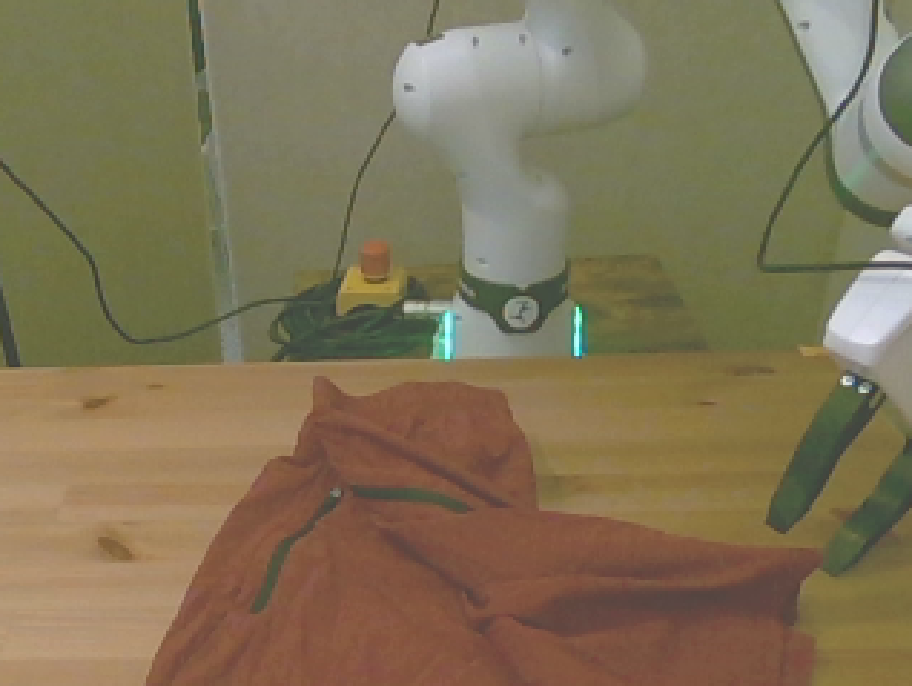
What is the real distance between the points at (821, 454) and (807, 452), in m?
0.009
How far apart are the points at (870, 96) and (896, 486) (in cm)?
24.5
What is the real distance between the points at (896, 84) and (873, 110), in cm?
2.1
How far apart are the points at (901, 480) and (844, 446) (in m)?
0.093
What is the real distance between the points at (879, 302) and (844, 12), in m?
0.272
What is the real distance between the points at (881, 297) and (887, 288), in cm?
0.6
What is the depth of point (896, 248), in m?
0.638
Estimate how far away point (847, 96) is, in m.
0.778
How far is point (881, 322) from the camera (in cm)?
61.5
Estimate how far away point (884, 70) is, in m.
0.669
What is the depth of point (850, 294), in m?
0.636
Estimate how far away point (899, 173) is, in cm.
69.6
